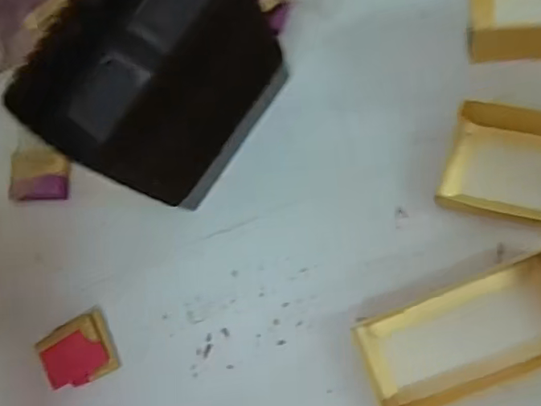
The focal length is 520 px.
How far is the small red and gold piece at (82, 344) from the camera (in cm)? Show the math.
Edge pixels: (41, 365), (111, 334)
Real size ≈ 4.8 cm
Apparent size = sqrt((111 - 41)^2 + (365 - 334)^2) = 77 px
Depth = focal length * real size / apparent size = 520 * 4.8 / 77 = 32.4 cm
